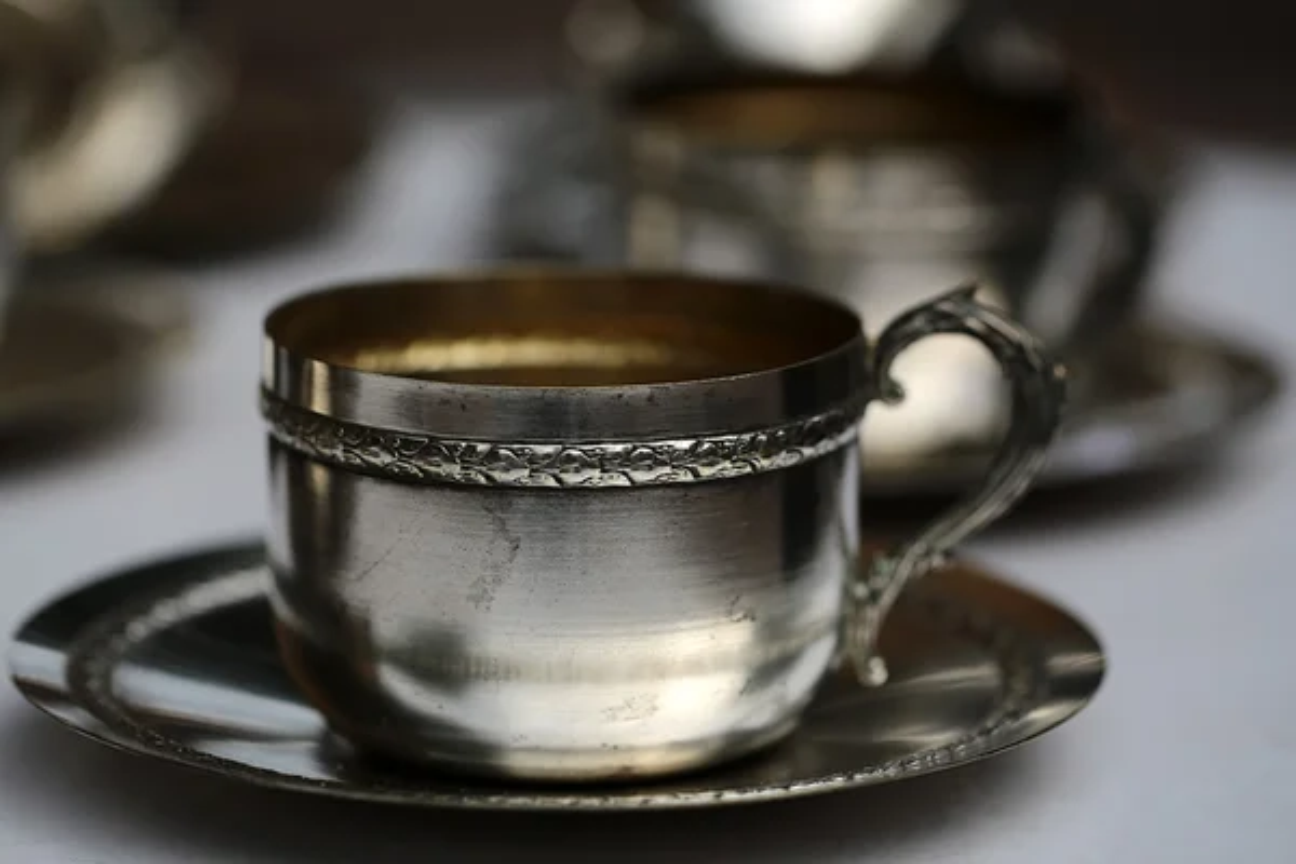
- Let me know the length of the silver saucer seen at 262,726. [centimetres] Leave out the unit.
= 14.2
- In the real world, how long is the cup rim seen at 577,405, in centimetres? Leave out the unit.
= 7.4
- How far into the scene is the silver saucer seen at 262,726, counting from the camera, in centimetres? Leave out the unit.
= 43.4
